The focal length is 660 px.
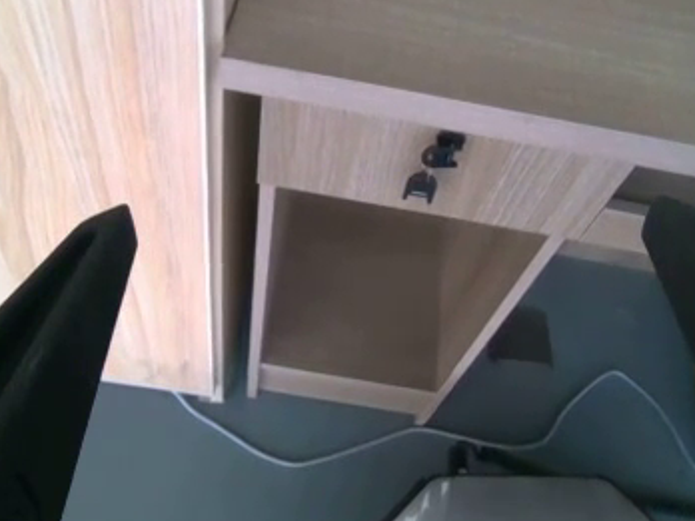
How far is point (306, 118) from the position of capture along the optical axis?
49.7 centimetres

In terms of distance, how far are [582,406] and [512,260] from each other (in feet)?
1.640

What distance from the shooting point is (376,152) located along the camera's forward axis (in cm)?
51.9

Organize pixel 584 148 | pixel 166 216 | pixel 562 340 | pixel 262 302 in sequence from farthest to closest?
1. pixel 562 340
2. pixel 262 302
3. pixel 166 216
4. pixel 584 148

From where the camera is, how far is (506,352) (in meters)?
1.139

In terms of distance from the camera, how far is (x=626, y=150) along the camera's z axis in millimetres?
474

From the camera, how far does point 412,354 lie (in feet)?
3.248

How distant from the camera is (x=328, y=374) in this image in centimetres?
95.5

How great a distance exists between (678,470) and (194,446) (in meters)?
0.764

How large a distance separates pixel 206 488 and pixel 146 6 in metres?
0.747

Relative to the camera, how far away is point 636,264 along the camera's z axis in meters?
1.277

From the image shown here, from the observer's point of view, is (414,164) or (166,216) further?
(166,216)

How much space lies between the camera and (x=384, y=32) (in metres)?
0.479

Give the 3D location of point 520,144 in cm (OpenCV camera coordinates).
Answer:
(13.0, -8.8, 50.2)

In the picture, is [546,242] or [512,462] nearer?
[546,242]

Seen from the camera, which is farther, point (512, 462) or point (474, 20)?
point (512, 462)

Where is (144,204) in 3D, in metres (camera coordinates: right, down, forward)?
(-0.182, -0.050, 0.581)

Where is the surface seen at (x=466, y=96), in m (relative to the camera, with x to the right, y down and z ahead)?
(0.081, -0.113, 0.455)

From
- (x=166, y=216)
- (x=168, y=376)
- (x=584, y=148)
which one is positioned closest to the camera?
(x=584, y=148)

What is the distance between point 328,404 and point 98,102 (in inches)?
27.00

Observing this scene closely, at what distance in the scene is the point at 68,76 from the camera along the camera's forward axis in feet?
1.532

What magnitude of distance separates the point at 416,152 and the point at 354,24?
0.348ft

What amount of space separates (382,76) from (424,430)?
2.379ft
